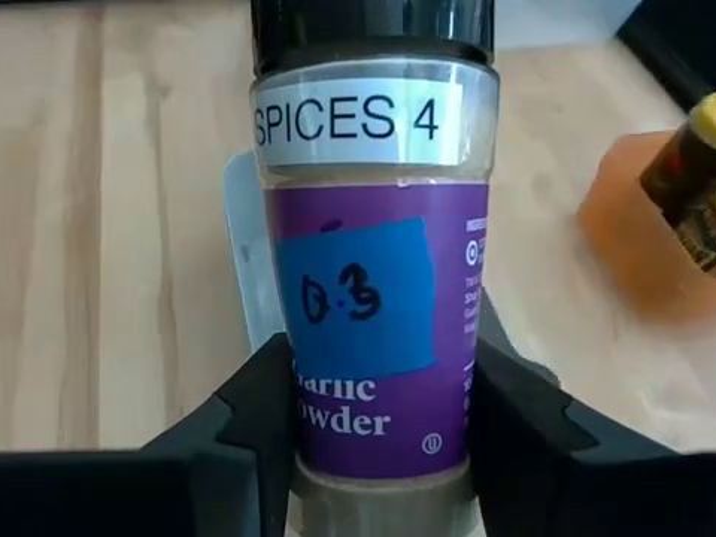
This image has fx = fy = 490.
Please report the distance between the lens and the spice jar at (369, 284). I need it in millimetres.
Estimated at 75 millimeters.

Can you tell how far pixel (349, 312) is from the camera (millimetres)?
It's 77 millimeters away.

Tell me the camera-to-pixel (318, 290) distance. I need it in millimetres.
Close to 78 millimeters.

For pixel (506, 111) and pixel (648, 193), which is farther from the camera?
Farther: pixel (506, 111)

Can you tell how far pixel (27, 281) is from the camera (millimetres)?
About 309 millimeters from the camera.

